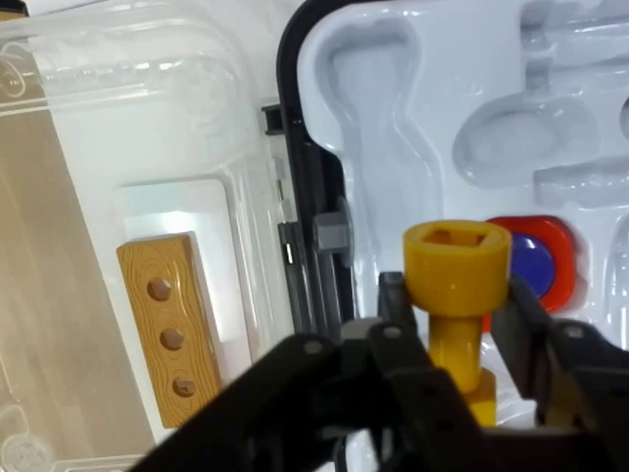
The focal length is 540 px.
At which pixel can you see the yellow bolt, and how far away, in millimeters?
[458,272], 142 millimeters

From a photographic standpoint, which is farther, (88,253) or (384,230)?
(88,253)

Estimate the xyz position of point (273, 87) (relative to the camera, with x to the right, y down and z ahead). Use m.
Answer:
(-0.020, -0.076, 0.280)

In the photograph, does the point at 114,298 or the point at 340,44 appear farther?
the point at 114,298

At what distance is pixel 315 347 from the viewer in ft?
0.389

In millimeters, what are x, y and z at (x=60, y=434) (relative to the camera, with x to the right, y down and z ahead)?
(-163, 128, 362)

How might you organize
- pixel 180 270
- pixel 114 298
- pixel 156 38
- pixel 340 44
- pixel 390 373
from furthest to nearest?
pixel 114 298
pixel 180 270
pixel 156 38
pixel 340 44
pixel 390 373

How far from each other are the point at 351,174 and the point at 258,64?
77 mm

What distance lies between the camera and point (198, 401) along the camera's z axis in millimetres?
325

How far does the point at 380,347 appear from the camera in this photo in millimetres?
121

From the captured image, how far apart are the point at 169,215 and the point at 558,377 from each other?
24.3cm

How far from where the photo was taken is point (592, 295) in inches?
9.78

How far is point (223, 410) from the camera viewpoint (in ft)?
0.328

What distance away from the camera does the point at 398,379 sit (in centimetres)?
10.0

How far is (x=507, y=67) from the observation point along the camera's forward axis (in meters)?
0.233

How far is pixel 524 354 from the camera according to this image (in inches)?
5.43

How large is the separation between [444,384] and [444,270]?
0.050 metres

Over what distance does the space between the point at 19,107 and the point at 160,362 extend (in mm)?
158
